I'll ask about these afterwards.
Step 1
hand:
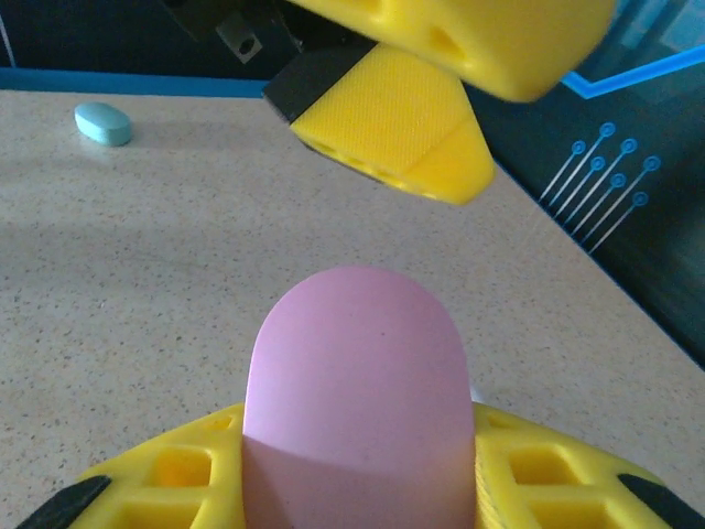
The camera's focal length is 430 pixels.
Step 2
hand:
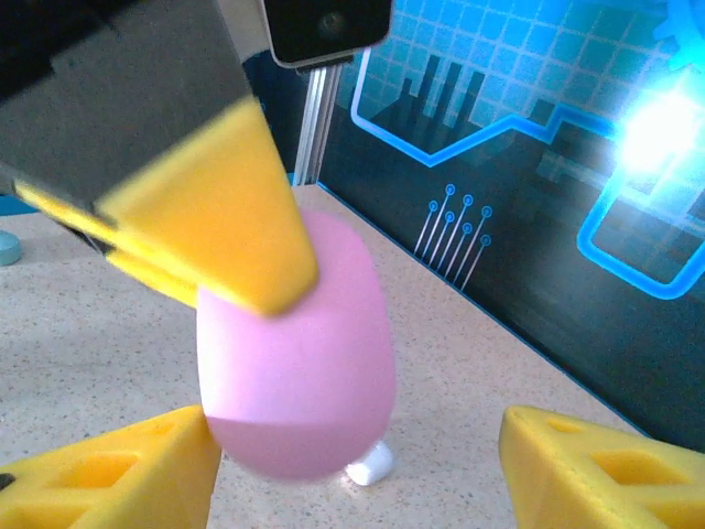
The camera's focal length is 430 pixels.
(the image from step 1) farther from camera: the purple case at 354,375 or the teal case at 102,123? teal case
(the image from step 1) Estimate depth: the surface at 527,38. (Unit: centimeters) 5.1
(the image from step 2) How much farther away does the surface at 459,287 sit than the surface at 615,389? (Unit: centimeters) 15.4
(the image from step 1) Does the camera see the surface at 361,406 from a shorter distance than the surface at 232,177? yep
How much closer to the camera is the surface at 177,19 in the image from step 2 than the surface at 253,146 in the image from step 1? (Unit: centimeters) 45.8
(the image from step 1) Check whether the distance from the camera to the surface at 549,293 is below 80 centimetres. yep
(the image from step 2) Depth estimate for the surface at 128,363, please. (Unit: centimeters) 42.1
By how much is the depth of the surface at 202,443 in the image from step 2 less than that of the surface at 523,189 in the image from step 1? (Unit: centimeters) 59.4
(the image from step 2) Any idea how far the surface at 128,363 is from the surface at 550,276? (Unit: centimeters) 52.5
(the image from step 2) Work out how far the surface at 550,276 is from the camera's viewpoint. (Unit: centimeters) 58.8
